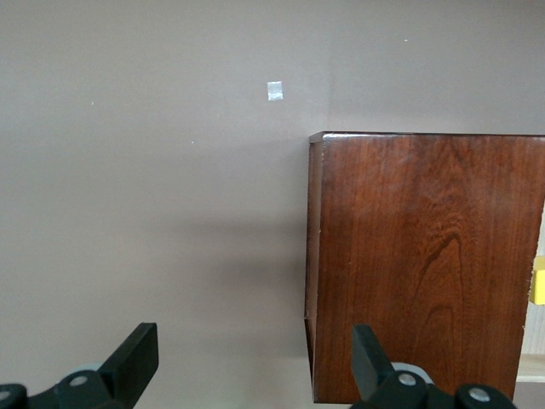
the spot at column 34, row 375 distance from viewpoint: 66.0 cm
the spot at column 445, row 389 / the spot at column 398, row 325 distance: 11.1 cm
lens-to-spot at column 472, row 382 distance: 41.4 cm
the spot at column 240, row 221 distance from lens: 59.6 cm
the spot at column 445, row 389 distance from lens: 41.6 cm
